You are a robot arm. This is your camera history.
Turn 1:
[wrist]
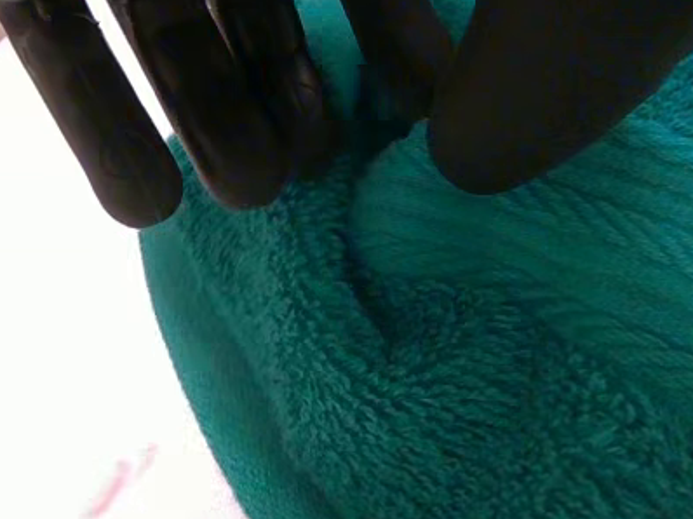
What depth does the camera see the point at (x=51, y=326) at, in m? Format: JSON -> {"value_m": 0.25}
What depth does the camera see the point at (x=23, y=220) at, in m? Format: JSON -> {"value_m": 0.32}
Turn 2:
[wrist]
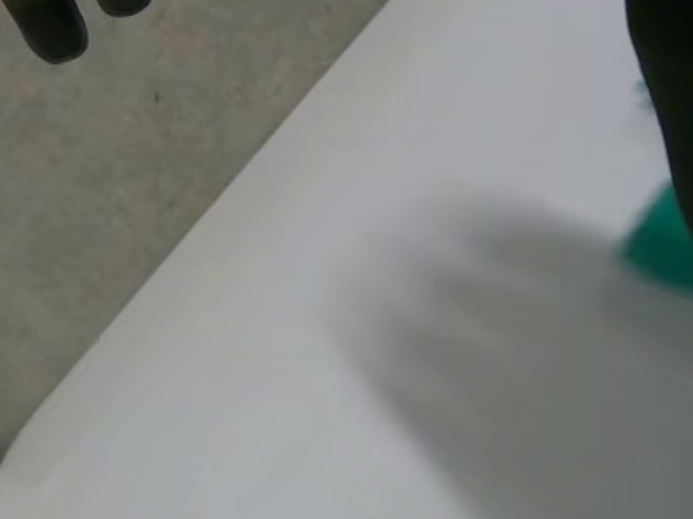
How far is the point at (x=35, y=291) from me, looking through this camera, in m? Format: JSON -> {"value_m": 0.60}
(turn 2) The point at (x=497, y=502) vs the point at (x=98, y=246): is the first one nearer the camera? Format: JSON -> {"value": true}
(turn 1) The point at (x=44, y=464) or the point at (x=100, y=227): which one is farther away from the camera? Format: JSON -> {"value": "point at (x=100, y=227)"}
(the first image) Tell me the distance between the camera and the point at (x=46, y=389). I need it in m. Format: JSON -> {"value_m": 0.23}
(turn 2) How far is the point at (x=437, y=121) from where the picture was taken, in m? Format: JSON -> {"value_m": 0.37}
